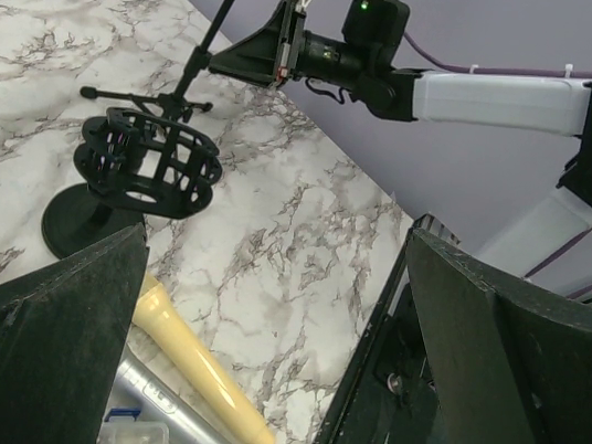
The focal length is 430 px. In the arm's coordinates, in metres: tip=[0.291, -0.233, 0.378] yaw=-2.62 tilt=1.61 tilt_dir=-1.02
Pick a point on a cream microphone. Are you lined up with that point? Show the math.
Cream microphone: at (156, 316)
Where the gripper would land if it went straight down: (73, 442)
Gap right in the image ≈ 0.037 m
Gap up in the image ≈ 0.110 m
Image right, in the arm's axes = (cos(yaw), sin(yaw)) = (cos(-2.62), sin(-2.62)) = (-0.867, -0.498)
Image up, in the arm's axes = (-sin(yaw), cos(yaw)) = (0.498, -0.867)
Move = gap right × image right + gap up × image up = 0.037 × (-0.867, -0.498) + 0.110 × (0.498, -0.867) = (0.023, -0.114) m
Target = tip + move = (0.291, -0.233) + (0.023, -0.114) = (0.314, -0.347) m
Distance to move = √(0.023² + (-0.114)²) = 0.116 m
Lined up (within 0.02 m)? 0.116 ≥ 0.02, so no
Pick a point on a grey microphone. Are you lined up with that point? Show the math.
Grey microphone: at (161, 404)
Where the gripper would land if it went straight down: (73, 442)
Gap right in the image ≈ 0.062 m
Gap up in the image ≈ 0.032 m
Image right, in the arm's axes = (cos(yaw), sin(yaw)) = (cos(-2.62), sin(-2.62)) = (-0.867, -0.498)
Image up, in the arm's axes = (-sin(yaw), cos(yaw)) = (0.498, -0.867)
Move = gap right × image right + gap up × image up = 0.062 × (-0.867, -0.498) + 0.032 × (0.498, -0.867) = (-0.038, -0.059) m
Target = tip + move = (0.291, -0.233) + (-0.038, -0.059) = (0.253, -0.292) m
Distance to move = √((-0.038)² + (-0.059)²) = 0.070 m
Lined up (within 0.02 m)? 0.070 ≥ 0.02, so no
